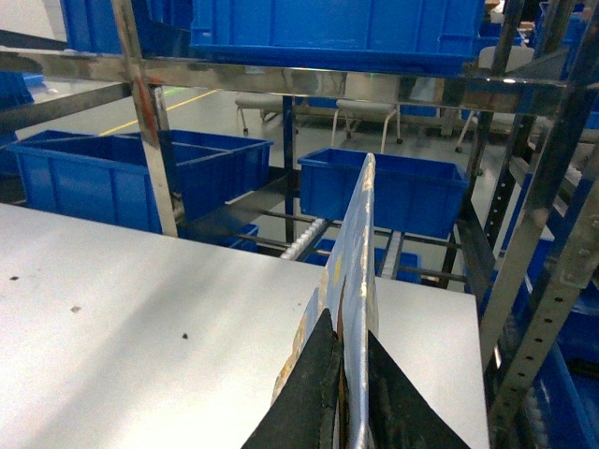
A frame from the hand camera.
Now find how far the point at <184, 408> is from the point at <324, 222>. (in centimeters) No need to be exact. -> 74 cm
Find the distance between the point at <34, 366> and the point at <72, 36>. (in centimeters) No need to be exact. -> 85 cm
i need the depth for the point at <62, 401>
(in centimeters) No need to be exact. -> 47 cm
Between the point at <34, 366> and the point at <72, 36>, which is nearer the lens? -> the point at <34, 366>
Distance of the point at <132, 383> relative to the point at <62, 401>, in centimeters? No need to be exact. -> 8 cm
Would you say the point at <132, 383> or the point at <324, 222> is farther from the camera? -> the point at <324, 222>
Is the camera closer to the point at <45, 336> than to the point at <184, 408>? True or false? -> false
